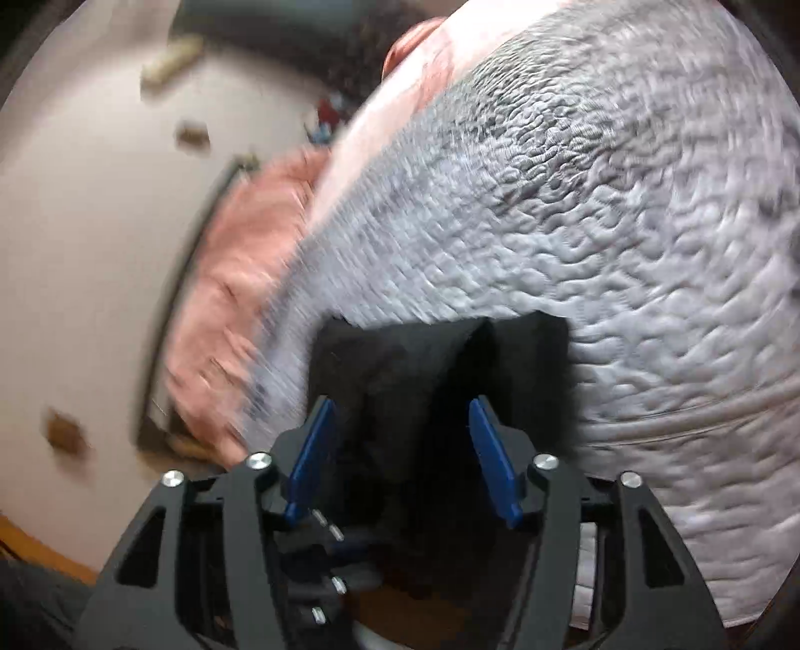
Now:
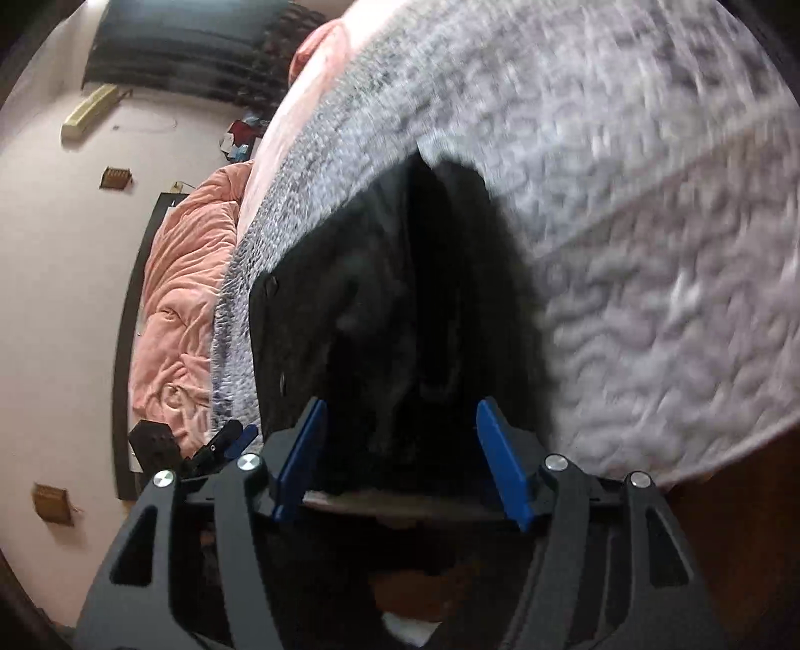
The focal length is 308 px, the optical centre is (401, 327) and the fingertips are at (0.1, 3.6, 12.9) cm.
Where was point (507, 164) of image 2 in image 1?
[601, 322]
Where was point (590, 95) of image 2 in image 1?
[710, 278]
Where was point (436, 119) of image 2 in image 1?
[542, 217]
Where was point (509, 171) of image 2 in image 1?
[600, 331]
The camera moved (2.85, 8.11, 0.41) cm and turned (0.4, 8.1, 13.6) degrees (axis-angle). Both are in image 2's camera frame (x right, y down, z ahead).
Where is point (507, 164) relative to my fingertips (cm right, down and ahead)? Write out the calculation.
Match in image 1: (601, 322)
Lens distortion: too large to triangulate
Estimated depth ≈ 18.6 cm
Right of the camera ≈ 7.5 cm
Down from the camera ≈ -11.5 cm
From the fingertips = (right, down, depth) - fingertips = (7.5, -11.5, 18.6) - (0.1, 3.6, 12.9) = (7.4, -15.1, 5.7) cm
Between the fingers? no
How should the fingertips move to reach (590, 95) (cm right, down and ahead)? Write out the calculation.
Match in image 1: (710, 278)
Lens distortion: too large to triangulate
Estimated depth ≈ 12.3 cm
Right of the camera ≈ 11.9 cm
Down from the camera ≈ -14.6 cm
From the fingertips = (right, down, depth) - fingertips = (11.9, -14.6, 12.3) - (0.1, 3.6, 12.9) = (11.8, -18.2, -0.6) cm
Between the fingers? no
